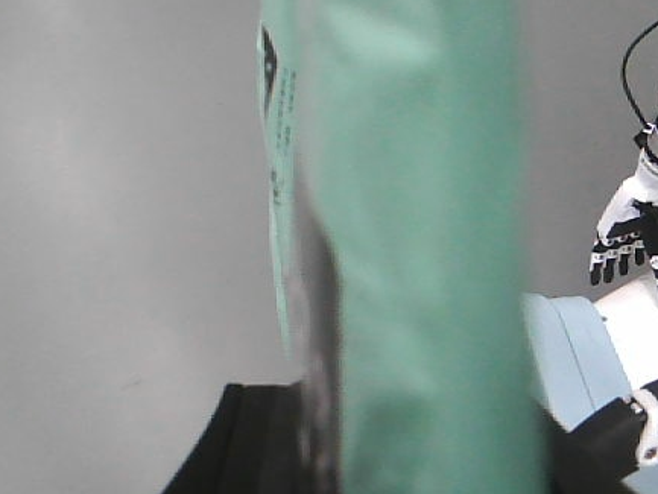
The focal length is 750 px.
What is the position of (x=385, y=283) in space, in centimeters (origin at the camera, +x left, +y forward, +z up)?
(-0.5, 6.9, -0.3)

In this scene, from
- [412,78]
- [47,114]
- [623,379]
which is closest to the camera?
[412,78]

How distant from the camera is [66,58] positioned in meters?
1.643

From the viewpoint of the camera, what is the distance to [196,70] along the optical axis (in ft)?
5.298

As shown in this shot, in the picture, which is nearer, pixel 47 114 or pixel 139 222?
pixel 139 222

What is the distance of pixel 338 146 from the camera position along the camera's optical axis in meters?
0.067

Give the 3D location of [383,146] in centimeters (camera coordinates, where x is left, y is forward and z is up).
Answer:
(-0.5, 6.3, 0.8)

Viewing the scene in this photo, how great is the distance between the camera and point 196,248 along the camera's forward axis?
1345mm

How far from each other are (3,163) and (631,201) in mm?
1155

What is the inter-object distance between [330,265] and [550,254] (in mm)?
1304

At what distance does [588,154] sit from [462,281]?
149.8 centimetres

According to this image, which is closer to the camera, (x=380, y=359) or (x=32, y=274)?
(x=380, y=359)

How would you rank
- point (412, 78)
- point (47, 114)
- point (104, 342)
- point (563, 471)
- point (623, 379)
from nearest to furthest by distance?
point (412, 78) → point (563, 471) → point (623, 379) → point (104, 342) → point (47, 114)

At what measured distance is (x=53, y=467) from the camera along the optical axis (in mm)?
1131

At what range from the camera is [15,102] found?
156.5cm

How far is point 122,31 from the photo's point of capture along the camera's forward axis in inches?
66.71

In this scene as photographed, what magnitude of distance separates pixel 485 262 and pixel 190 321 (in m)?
1.227

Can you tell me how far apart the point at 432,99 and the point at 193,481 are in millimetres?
57

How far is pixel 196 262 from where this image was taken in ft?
4.358

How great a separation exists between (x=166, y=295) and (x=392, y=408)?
1252mm

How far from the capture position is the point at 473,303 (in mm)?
64

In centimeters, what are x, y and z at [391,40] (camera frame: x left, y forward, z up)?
(-0.5, 6.1, 1.7)

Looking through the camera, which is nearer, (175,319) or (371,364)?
(371,364)
